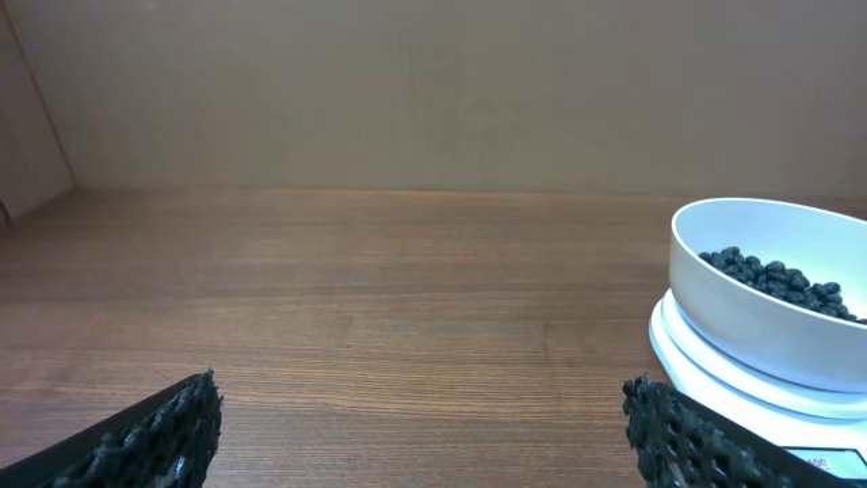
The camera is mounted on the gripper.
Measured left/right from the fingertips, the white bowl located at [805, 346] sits 203 millimeters right.
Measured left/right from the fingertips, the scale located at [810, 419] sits 227 millimeters right.
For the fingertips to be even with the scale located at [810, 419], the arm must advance 120 millimeters.
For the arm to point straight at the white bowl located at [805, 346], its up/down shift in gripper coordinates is 81 millimeters down.
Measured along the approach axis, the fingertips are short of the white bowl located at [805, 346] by 119 millimeters.
